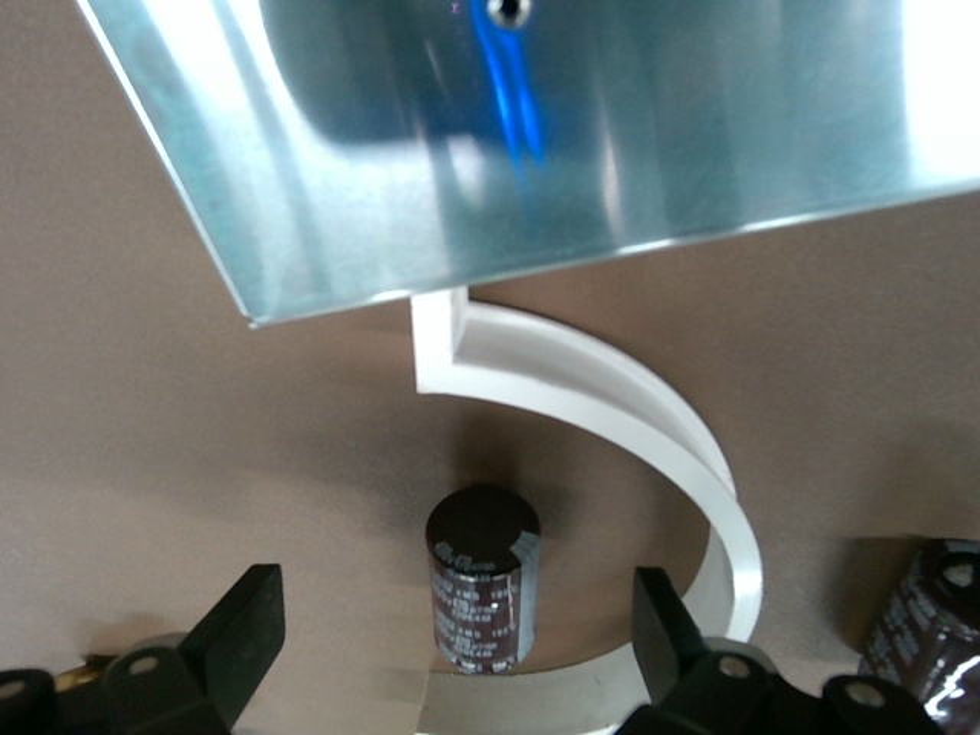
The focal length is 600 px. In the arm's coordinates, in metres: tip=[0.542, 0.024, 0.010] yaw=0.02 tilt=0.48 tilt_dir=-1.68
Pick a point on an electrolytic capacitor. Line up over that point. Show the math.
Electrolytic capacitor: pixel (481, 581)
Where the gripper would land: (457, 598)
Error right in the image ≈ 0.008 m
Error up in the image ≈ 0.020 m
Image right, in the arm's axes = (cos(yaw), sin(yaw)) = (cos(0.02), sin(0.02)) = (1.000, 0.020)
Image up, in the arm's axes = (-sin(yaw), cos(yaw)) = (-0.020, 1.000)
Move = error right × image right + error up × image up = 0.008 × (1.000, 0.020) + 0.020 × (-0.020, 1.000) = (0.008, 0.020) m
Goal = tip + move = (0.542, 0.024) + (0.008, 0.020) = (0.550, 0.044) m
Length of the move = √(0.008² + 0.020²) = 0.022 m
Lined up to begin with (within 0.02 m)? 0.022 ≥ 0.02, so no
